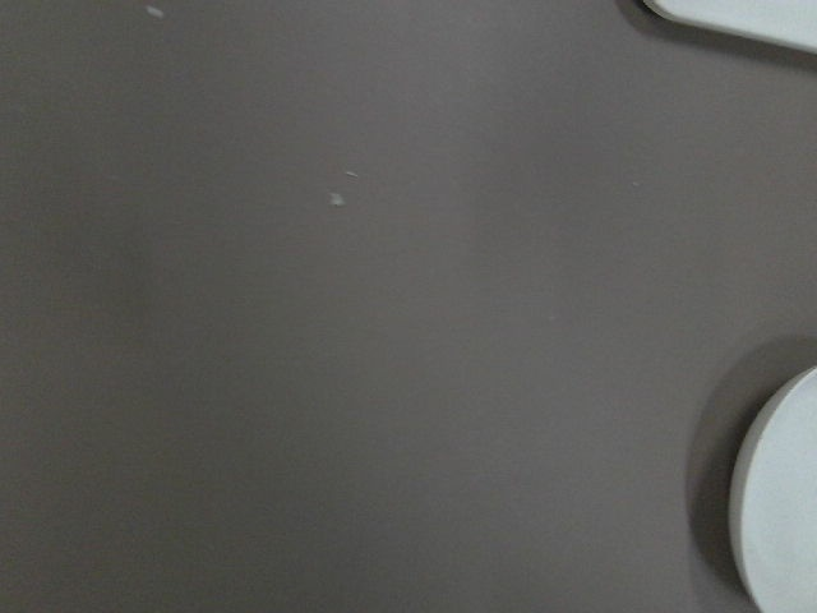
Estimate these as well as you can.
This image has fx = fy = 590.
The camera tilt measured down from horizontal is 70°.
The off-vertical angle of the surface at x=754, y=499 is 79°.
